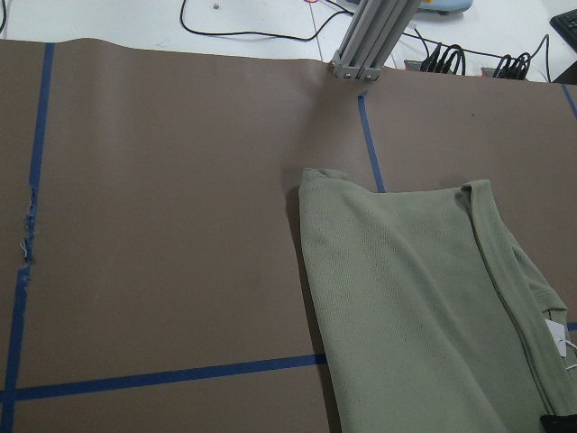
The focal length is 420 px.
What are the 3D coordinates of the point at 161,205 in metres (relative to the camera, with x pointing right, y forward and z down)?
(-0.139, 0.458, -0.015)

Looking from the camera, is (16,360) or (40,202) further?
(40,202)

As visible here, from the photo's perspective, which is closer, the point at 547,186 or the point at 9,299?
the point at 9,299

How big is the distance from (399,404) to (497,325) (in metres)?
0.163

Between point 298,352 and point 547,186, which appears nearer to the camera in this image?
point 298,352

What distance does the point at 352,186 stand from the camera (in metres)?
0.510

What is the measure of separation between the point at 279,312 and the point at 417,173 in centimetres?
27.4

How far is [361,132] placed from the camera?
1.877 feet

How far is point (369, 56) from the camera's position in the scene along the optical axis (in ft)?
1.871

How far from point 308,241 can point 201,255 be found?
0.400 ft

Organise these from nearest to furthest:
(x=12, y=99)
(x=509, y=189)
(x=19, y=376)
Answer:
(x=19, y=376), (x=12, y=99), (x=509, y=189)

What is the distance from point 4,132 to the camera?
0.449m

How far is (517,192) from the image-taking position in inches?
23.45

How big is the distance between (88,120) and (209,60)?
6.92 inches

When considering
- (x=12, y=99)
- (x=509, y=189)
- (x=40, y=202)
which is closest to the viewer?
(x=40, y=202)

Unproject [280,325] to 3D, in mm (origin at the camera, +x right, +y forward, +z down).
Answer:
(-8, 436, 110)

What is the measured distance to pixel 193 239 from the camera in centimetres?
45.1

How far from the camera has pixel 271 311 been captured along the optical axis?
1.442 feet

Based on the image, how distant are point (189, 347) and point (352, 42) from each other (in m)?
0.423

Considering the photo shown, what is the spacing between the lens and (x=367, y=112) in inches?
23.21

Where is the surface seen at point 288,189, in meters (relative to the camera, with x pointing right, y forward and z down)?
(0.000, 0.508, -0.035)

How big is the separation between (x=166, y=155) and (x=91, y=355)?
22.6 centimetres

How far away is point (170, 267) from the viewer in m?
0.433
